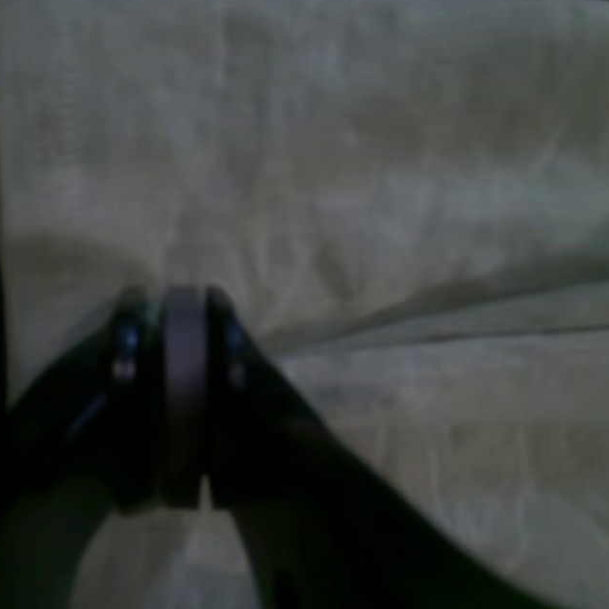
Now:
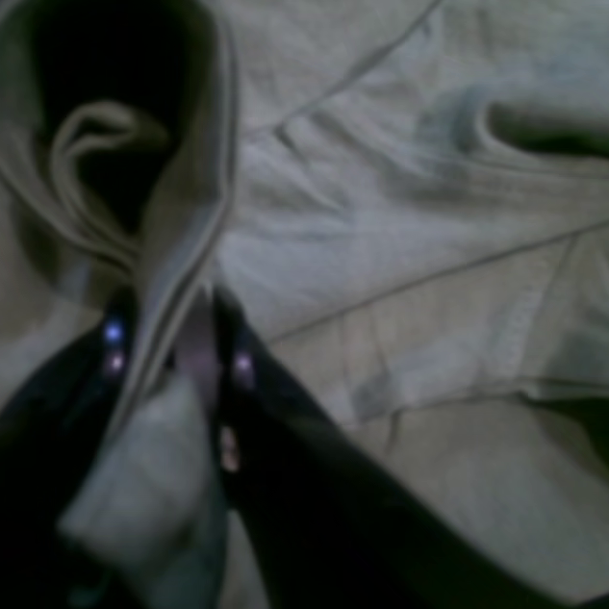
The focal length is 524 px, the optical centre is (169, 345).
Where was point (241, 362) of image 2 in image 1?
on the gripper
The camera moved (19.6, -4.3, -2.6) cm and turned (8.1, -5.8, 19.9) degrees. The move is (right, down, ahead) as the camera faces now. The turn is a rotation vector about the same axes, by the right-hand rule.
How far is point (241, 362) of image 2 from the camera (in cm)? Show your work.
In image 1: it moves with the camera, so can't triangulate
Depth ≈ 8.6 cm
